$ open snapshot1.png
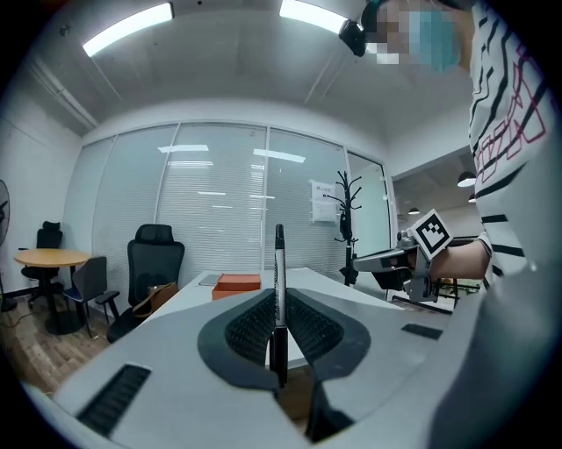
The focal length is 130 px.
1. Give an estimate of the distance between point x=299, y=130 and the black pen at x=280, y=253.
~1.87 meters
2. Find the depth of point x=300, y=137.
~1.53 meters
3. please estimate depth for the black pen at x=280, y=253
~0.12 meters
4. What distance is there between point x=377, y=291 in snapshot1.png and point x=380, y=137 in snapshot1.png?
~2.90 meters
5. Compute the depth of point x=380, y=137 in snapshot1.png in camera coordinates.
~2.02 meters
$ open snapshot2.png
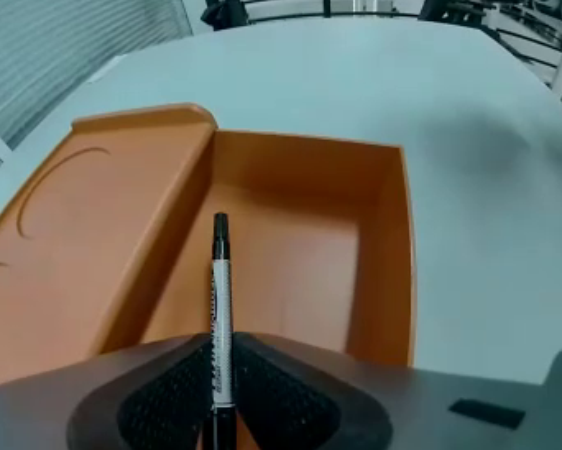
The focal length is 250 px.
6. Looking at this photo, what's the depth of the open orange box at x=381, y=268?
~0.14 meters
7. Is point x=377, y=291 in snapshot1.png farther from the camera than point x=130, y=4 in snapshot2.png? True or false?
true
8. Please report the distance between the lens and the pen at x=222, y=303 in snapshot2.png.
~0.11 meters
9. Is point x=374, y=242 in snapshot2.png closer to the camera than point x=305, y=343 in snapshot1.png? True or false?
false
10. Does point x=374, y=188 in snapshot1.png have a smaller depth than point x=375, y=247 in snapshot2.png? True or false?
false
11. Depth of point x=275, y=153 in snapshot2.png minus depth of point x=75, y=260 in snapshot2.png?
~0.06 meters
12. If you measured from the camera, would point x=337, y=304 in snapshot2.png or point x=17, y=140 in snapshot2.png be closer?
point x=337, y=304 in snapshot2.png
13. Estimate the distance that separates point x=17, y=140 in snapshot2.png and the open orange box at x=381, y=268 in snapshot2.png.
~0.70 meters
